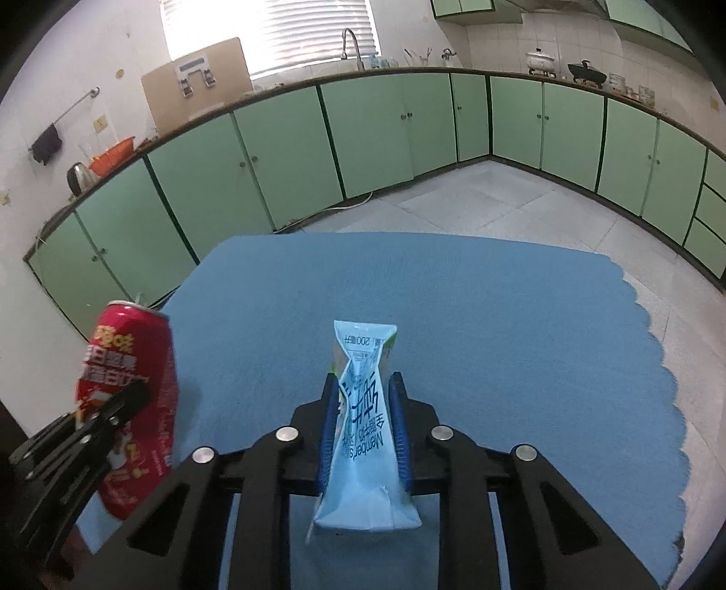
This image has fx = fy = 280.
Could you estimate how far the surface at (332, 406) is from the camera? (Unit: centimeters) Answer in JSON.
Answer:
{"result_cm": 9.4}
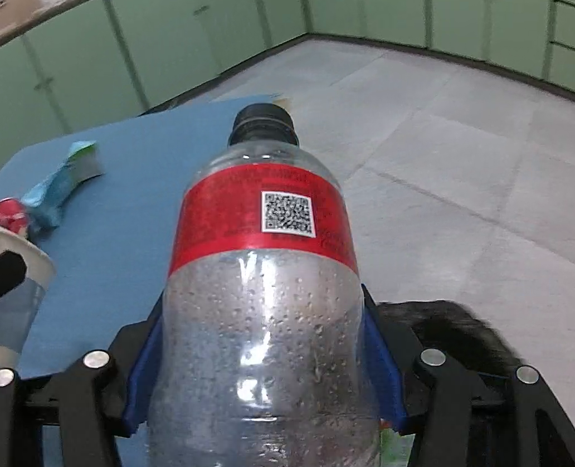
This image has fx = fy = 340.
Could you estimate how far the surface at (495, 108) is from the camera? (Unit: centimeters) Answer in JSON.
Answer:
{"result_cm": 126.4}
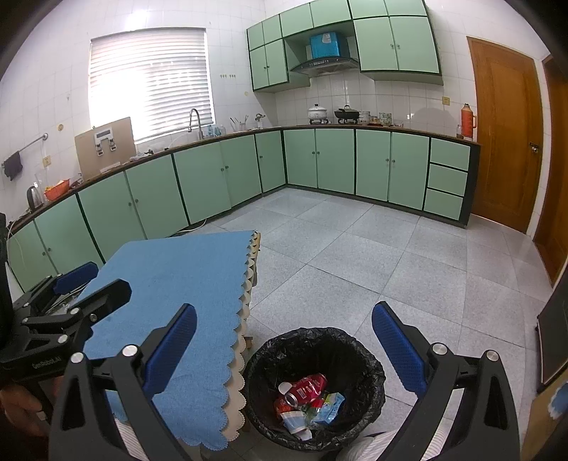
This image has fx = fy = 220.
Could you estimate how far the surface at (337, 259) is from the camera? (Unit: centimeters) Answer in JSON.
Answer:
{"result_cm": 134.2}
